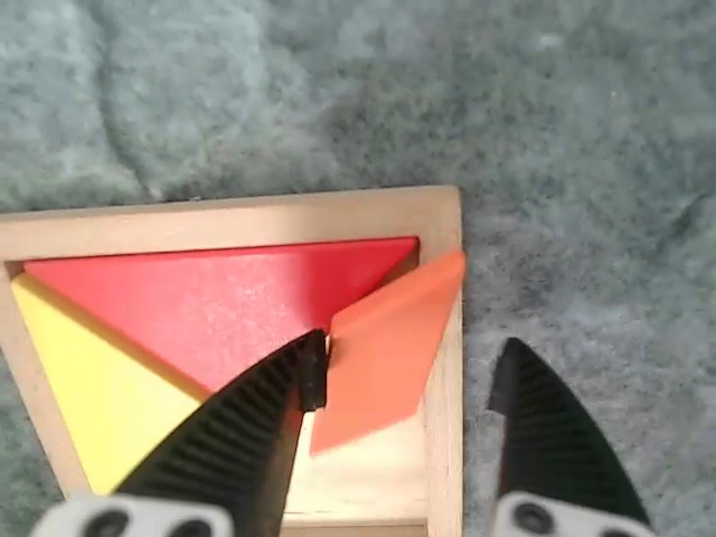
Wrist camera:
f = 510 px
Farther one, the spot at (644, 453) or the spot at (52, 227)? The spot at (644, 453).
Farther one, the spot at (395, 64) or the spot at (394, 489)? The spot at (394, 489).
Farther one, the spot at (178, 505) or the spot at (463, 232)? The spot at (463, 232).
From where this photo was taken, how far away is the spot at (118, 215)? 121 millimeters.
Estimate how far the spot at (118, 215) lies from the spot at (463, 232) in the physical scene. 83 millimeters.
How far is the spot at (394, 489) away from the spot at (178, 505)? 99 millimeters.
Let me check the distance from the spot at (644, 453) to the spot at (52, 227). 173 millimeters.
